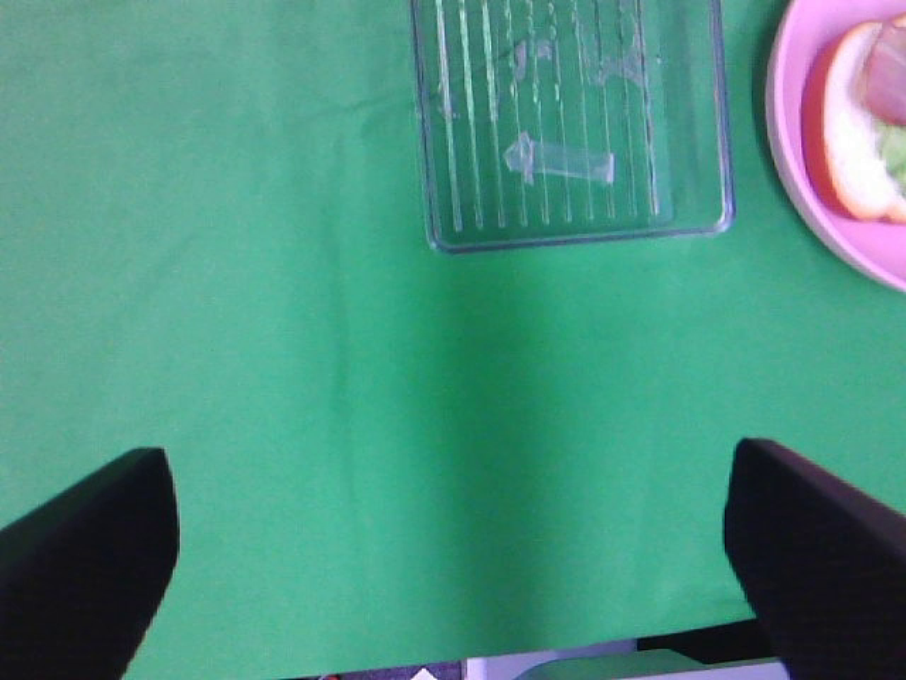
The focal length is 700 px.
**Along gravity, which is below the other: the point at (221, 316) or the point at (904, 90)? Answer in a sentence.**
The point at (221, 316) is lower.

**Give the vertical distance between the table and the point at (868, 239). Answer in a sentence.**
Its height is 1.7 centimeters.

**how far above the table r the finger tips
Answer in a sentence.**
I'd estimate 22.6 centimeters.

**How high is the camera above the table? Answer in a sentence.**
It's 34.6 centimeters up.

